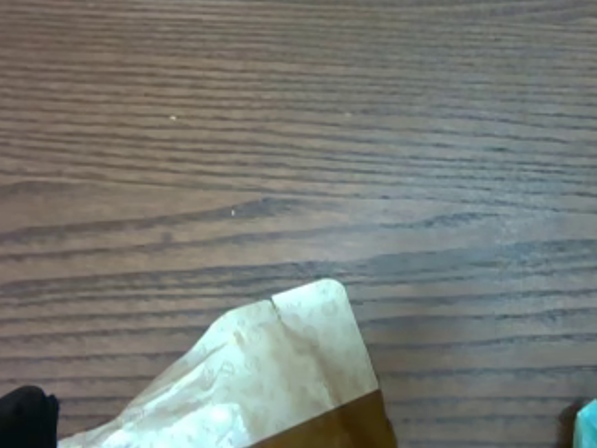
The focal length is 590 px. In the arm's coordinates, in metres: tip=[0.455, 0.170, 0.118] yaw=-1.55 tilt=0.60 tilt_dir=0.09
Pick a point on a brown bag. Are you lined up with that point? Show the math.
Brown bag: at (287, 426)
Spot straight below the gripper: (390, 357)
Offset right in the image: about -0.033 m
Offset up in the image: about -0.020 m
Image right, in the arm's axes = (cos(yaw), sin(yaw)) = (cos(-1.55), sin(-1.55)) = (0.021, -1.000)
Image up, in the arm's axes = (-sin(yaw), cos(yaw)) = (1.000, 0.021)
Move = offset right * image right + offset up * image up = -0.033 * (0.021, -1.000) + (-0.020) * (1.000, 0.021) = (-0.021, 0.033) m
Target = tip + move = (0.455, 0.170) + (-0.021, 0.033) = (0.434, 0.203) m
Distance to move = sqrt((-0.021)^2 + 0.033^2) = 0.039 m
Lined up (within 0.02 m)? 0.039 >= 0.02, so no
